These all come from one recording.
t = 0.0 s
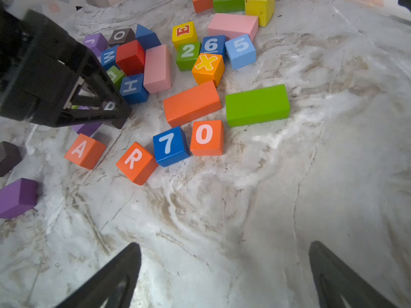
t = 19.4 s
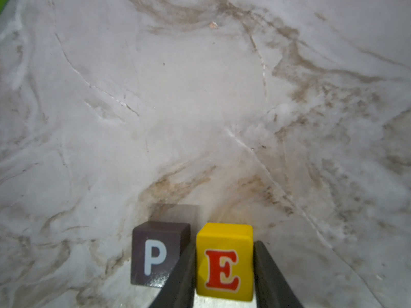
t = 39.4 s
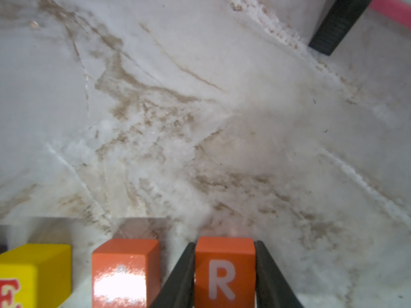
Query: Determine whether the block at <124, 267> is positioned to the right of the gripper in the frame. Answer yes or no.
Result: no
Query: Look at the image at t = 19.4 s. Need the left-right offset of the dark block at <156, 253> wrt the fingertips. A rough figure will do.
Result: 4 cm left, more or less.
